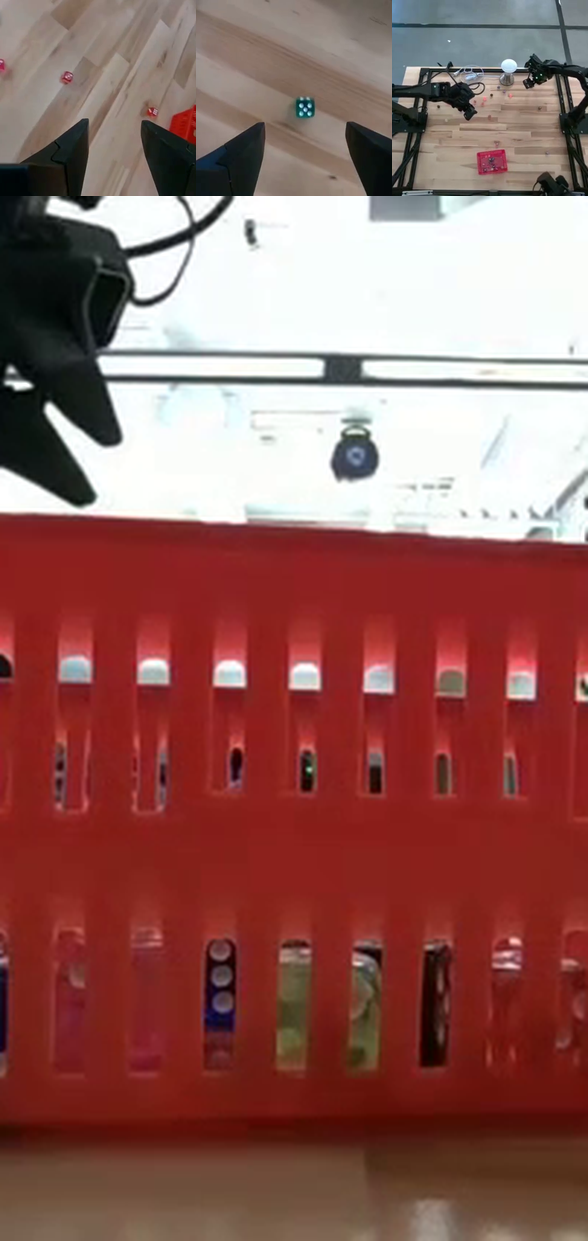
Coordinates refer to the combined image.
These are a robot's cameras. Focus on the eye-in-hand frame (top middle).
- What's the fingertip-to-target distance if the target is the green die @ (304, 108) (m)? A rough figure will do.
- 0.04 meters
